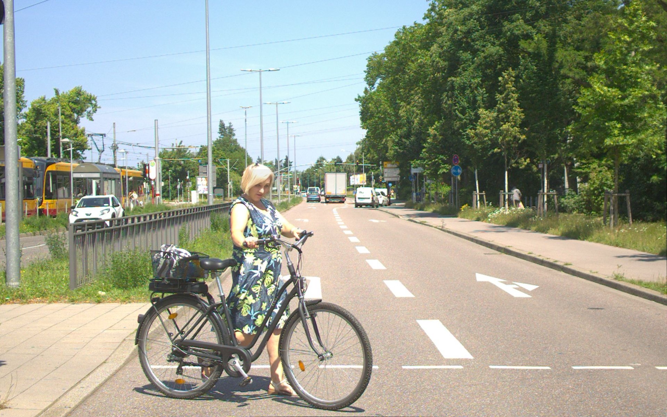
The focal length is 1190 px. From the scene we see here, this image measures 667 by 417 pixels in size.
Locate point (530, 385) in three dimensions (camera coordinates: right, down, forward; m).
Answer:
(1.54, 1.39, 9.20)

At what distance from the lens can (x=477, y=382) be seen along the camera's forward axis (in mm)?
9307

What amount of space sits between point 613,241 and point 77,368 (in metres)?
21.7

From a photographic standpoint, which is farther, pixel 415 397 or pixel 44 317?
pixel 44 317

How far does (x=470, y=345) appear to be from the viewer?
37.8ft

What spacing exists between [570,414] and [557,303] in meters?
7.80

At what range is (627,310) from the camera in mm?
14899

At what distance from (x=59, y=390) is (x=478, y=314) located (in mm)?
6837

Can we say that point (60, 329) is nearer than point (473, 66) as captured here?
Yes

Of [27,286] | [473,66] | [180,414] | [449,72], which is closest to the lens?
[180,414]

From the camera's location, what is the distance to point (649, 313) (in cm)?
1453

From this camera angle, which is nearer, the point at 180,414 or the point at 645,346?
the point at 180,414

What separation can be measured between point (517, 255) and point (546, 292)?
33.4 feet

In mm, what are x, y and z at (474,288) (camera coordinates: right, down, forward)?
(2183, 1271, 18158)

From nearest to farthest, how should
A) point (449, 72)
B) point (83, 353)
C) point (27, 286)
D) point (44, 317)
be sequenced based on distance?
point (83, 353), point (44, 317), point (27, 286), point (449, 72)

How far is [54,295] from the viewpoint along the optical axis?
1514 centimetres

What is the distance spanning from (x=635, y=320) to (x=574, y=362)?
3590mm

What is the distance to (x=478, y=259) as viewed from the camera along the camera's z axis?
86.2 feet

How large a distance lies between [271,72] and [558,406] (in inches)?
2512

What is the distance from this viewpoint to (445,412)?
805 centimetres

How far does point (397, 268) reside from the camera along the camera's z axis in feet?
74.7

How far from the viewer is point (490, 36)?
59706 millimetres

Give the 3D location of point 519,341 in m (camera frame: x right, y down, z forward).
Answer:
(1.87, 1.35, 11.84)
